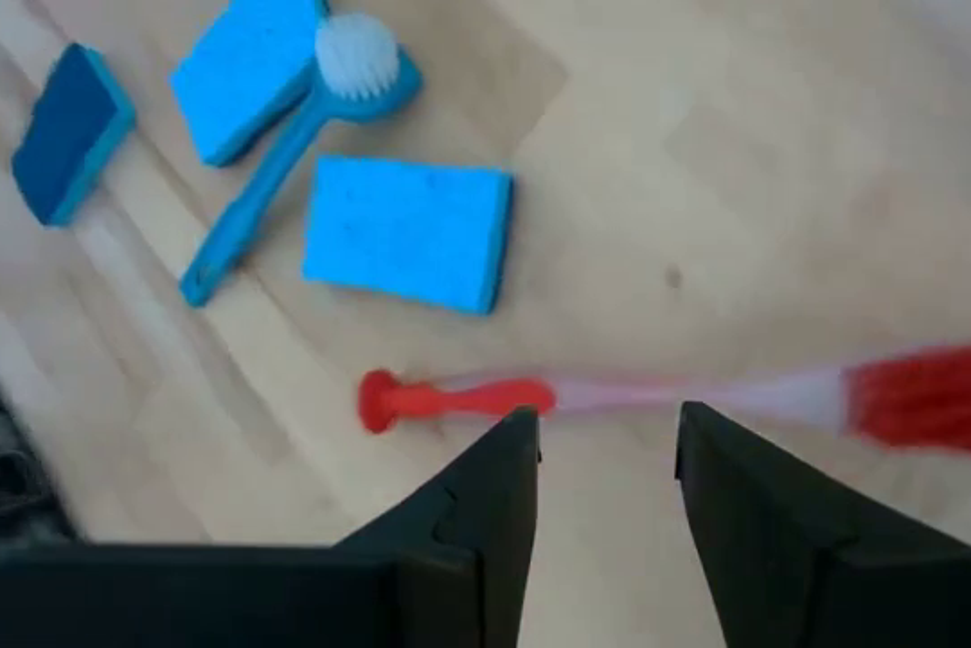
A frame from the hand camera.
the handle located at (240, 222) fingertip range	276 mm
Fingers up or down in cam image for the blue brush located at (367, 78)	Up
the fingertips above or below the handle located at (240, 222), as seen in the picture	Below
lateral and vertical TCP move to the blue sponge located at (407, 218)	Left 76 mm, up 8 mm
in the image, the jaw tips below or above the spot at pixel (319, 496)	Above
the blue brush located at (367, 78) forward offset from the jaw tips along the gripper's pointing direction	182 mm
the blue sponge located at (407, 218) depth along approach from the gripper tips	174 mm
